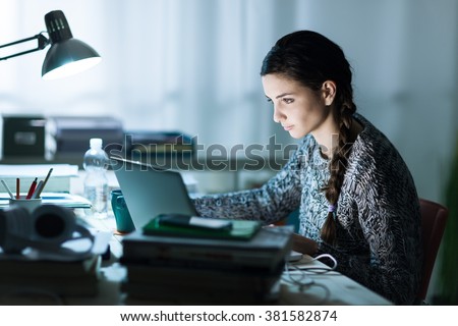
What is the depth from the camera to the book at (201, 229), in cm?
127.3
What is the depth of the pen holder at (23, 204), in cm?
179.9
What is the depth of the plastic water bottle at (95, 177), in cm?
231.8
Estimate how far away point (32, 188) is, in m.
1.916
